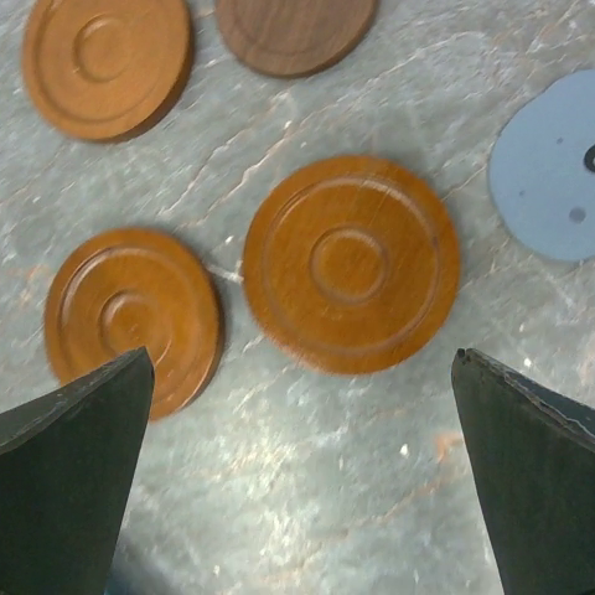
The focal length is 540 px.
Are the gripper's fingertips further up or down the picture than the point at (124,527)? up
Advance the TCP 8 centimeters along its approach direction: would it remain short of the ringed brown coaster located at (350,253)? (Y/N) Y
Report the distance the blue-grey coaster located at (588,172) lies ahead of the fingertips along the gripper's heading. 119 millimeters
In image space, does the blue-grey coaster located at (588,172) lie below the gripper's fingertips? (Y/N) N
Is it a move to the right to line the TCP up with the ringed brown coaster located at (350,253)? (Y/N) Y
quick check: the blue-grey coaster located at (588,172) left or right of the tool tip right
